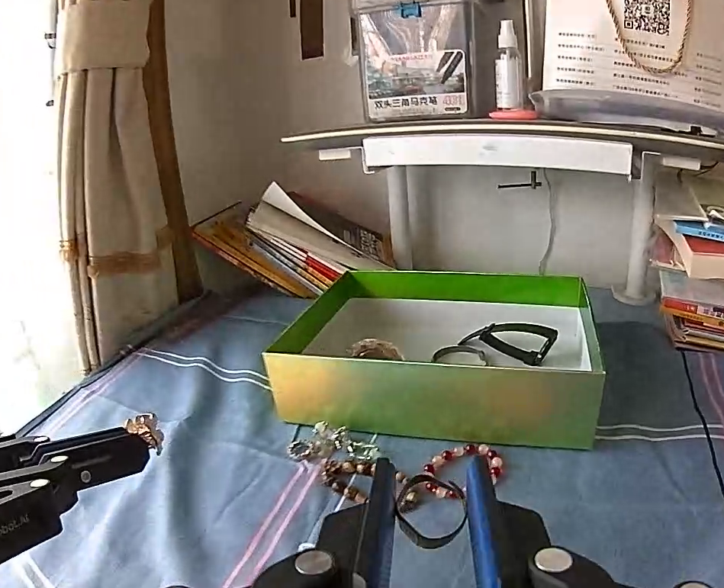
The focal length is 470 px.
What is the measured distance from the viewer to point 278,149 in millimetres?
786

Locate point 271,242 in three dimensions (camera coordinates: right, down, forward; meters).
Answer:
(-0.131, -0.075, 0.673)

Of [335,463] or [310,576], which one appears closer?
[310,576]

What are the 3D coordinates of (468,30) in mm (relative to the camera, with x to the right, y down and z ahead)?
(110, -310, 476)

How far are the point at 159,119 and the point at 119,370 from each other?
13.63 inches

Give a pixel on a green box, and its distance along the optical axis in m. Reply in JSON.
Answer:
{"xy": [434, 403], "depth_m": 0.351}

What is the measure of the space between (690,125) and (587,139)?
11.0cm

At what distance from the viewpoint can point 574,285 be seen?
0.476 m

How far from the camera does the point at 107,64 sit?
465 millimetres

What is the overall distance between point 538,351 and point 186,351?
42.6cm

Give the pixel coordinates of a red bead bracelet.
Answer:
(469, 450)

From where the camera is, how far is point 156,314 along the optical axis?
635 mm

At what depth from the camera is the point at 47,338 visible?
575 mm

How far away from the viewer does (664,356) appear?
1.373 feet

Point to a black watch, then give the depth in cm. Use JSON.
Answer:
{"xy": [514, 340], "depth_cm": 48.4}

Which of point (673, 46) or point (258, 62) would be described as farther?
point (258, 62)

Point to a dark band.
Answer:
(423,533)

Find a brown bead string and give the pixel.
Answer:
(342, 472)

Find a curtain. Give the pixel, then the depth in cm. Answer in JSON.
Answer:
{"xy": [114, 125], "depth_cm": 51.1}

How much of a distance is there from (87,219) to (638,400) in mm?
635

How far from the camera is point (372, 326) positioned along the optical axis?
0.534 m

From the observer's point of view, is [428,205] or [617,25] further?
[428,205]

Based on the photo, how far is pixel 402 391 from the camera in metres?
0.357
